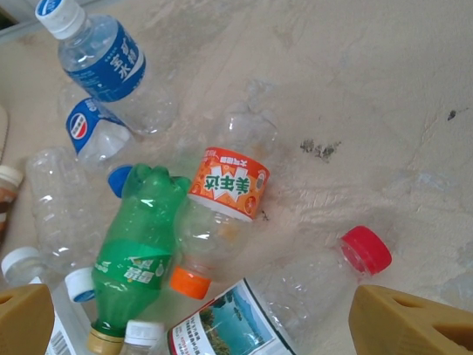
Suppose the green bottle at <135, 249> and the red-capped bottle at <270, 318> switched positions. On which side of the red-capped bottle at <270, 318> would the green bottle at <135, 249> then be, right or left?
right
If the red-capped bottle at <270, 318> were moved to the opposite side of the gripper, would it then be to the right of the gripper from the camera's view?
no
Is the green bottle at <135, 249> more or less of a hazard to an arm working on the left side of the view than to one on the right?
more
